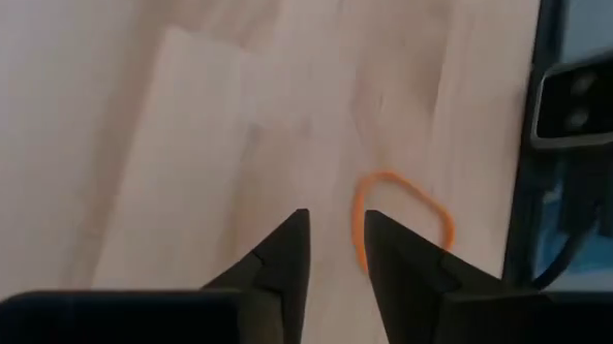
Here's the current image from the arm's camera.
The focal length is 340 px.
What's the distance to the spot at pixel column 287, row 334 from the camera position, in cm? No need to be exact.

7 cm or so.

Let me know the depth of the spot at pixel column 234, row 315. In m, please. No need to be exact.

About 0.04 m.

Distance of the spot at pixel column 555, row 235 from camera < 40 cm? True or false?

True

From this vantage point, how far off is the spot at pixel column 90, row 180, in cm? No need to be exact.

Roughly 14 cm from the viewpoint.

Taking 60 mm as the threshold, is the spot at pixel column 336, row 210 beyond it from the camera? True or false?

True

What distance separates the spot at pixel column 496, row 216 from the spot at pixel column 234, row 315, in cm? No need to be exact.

18 cm or so.

